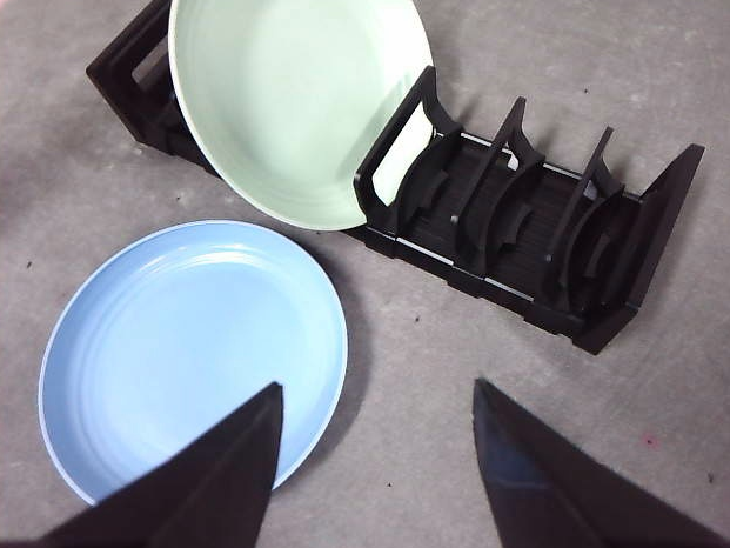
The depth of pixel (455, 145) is 40 centimeters.
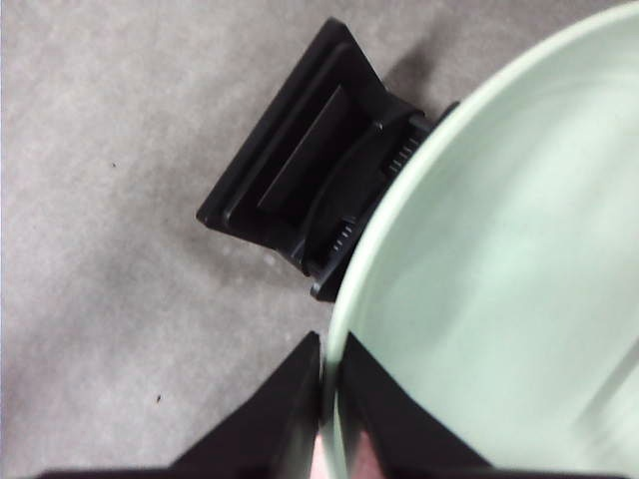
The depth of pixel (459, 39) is 27 centimeters.
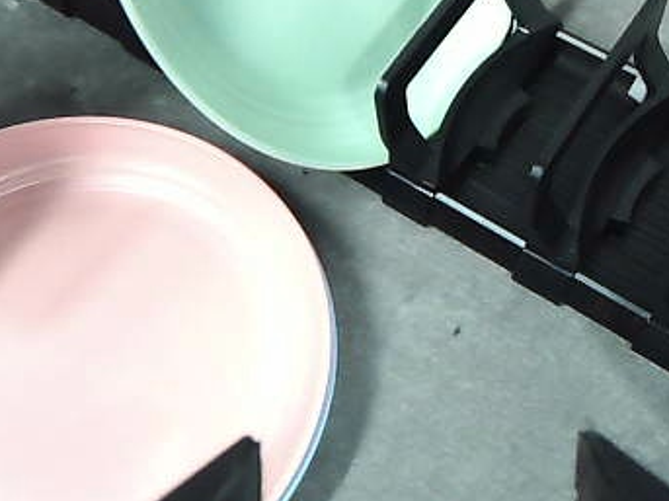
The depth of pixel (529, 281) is 36 centimeters.
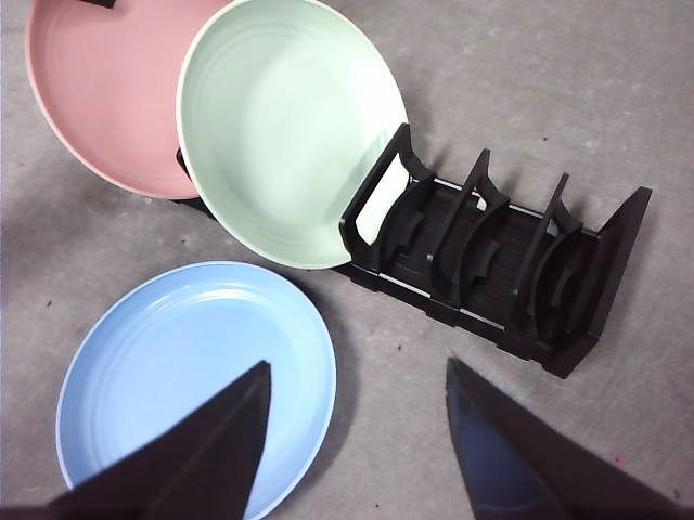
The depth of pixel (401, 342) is 37 centimeters.
